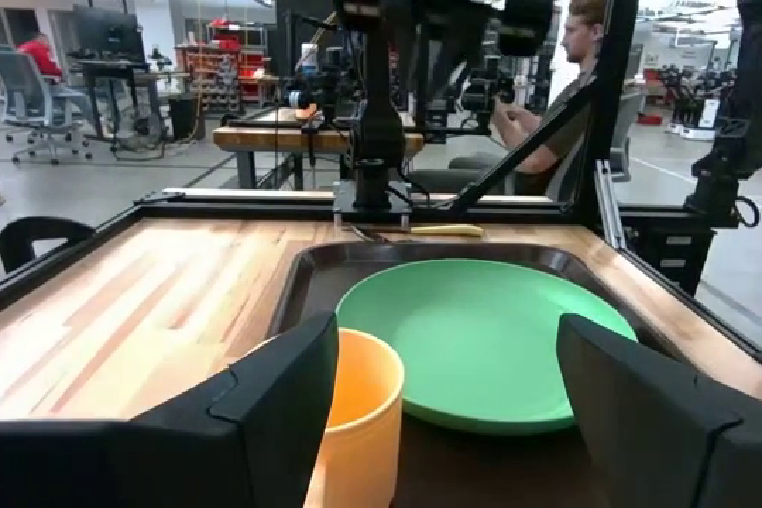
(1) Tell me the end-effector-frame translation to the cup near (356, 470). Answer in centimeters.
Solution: 4 cm left, 11 cm down and 7 cm forward.
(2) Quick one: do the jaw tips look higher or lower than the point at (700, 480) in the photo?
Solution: Higher.
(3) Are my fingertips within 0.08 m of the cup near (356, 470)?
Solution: No.
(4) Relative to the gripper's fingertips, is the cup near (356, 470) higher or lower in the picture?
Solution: Lower.
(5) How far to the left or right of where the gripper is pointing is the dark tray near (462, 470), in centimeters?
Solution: 2 cm right.
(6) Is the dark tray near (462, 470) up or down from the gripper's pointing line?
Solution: Down.
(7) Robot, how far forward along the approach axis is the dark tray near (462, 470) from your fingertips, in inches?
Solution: 5 in.
